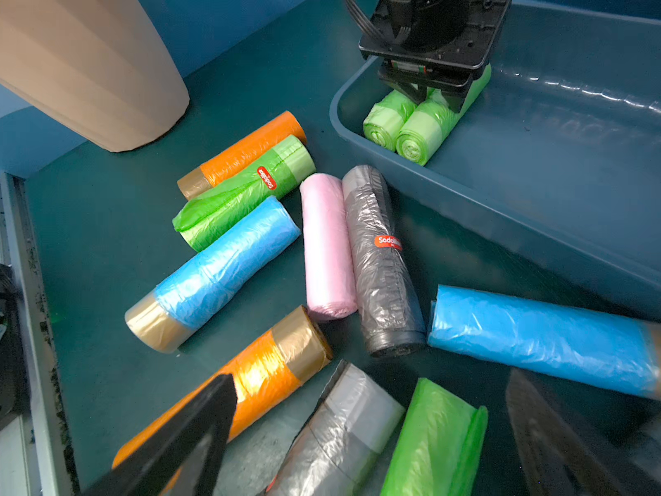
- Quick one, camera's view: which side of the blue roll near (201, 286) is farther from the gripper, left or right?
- left
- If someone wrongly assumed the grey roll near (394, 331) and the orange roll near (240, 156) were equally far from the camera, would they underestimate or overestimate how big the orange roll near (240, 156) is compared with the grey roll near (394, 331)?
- underestimate
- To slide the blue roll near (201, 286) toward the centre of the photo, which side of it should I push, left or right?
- left
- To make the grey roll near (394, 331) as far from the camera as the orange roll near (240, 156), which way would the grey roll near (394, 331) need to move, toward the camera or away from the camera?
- away from the camera
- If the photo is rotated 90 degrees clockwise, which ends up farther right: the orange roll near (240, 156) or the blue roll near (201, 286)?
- the orange roll
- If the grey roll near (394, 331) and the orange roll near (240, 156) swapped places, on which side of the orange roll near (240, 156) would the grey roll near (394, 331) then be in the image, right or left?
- left
